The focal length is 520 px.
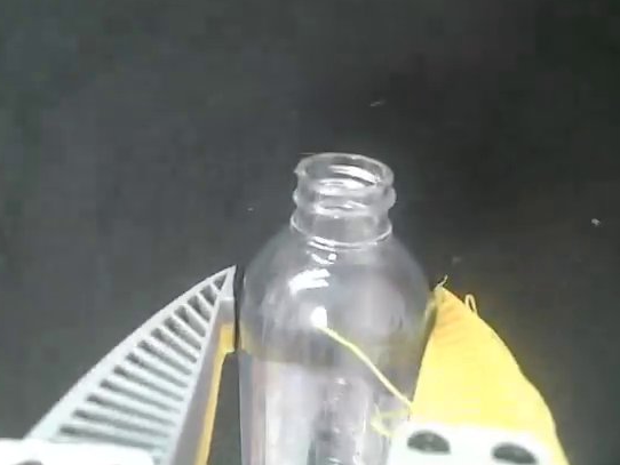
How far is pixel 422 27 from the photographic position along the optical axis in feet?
0.444

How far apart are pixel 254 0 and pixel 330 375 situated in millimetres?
95

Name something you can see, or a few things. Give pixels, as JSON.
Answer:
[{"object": "clear plastic bottle", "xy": [332, 241]}]

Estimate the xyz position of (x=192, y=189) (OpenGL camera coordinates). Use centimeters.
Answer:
(-3.5, 1.3, -15.6)

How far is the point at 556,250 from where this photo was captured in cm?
16.1

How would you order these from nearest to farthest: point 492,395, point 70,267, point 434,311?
point 492,395 < point 434,311 < point 70,267

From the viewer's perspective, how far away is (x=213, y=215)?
6.27 inches

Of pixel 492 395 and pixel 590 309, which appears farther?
pixel 590 309

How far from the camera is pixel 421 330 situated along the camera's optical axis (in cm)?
11.2

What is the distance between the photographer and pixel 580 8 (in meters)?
0.132

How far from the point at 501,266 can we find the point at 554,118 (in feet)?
0.155

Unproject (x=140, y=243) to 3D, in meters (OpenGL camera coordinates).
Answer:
(-0.054, -0.004, -0.164)

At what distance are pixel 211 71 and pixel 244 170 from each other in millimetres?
30

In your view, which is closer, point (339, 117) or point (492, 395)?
point (492, 395)

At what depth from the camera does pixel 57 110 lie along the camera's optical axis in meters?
0.147

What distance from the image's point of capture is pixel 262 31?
0.448 feet

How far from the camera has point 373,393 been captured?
0.361 ft

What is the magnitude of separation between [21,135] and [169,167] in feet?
0.145
